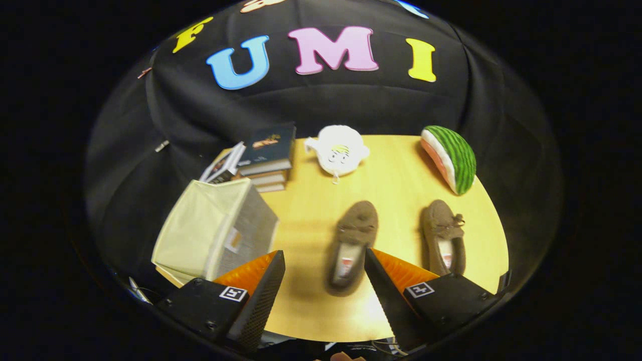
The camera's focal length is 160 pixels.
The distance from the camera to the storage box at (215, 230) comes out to 15 inches.
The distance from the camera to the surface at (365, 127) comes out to 30 inches.
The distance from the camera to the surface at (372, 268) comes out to 4 inches.
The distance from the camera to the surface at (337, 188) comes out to 19 inches.
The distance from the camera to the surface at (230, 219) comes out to 9 inches.
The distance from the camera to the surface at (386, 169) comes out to 20 inches.
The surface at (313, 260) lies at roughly 13 inches from the camera.
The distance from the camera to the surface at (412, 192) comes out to 17 inches.
